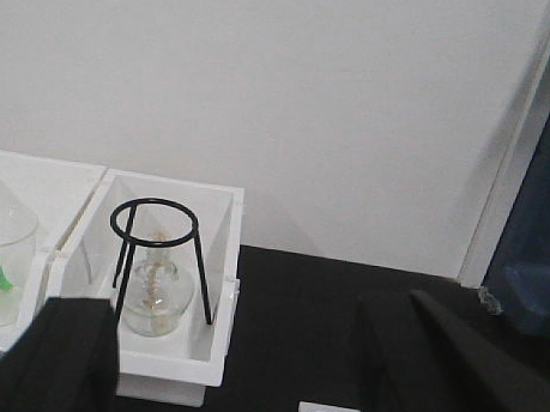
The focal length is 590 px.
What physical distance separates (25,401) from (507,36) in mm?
658

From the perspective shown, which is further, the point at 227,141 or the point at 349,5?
the point at 227,141

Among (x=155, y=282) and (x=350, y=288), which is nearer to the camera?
(x=155, y=282)

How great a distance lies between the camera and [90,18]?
63.4cm

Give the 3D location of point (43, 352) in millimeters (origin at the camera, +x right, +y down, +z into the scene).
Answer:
(-36, 23, 91)

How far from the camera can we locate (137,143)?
27.73 inches

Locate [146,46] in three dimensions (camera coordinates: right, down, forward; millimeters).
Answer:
(-143, -180, 648)

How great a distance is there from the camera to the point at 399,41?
642mm

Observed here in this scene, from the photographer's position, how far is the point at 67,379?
85 mm

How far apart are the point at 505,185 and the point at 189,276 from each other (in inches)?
15.15

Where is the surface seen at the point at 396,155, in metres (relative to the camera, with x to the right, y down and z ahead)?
(0.143, -0.060, 0.706)

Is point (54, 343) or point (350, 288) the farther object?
point (350, 288)

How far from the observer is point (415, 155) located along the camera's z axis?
2.314 feet

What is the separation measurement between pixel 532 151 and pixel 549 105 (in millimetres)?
55

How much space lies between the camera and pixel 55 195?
66.2 centimetres

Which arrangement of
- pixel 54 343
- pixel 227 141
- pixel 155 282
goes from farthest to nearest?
1. pixel 227 141
2. pixel 155 282
3. pixel 54 343

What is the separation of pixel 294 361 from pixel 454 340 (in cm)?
52.5

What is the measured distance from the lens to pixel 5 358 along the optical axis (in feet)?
0.291

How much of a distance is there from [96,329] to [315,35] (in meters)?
0.584

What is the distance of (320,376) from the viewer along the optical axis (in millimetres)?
591

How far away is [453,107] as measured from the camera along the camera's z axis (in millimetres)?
677

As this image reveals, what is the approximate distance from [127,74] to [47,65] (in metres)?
0.093

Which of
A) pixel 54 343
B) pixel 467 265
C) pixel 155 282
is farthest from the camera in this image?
pixel 467 265
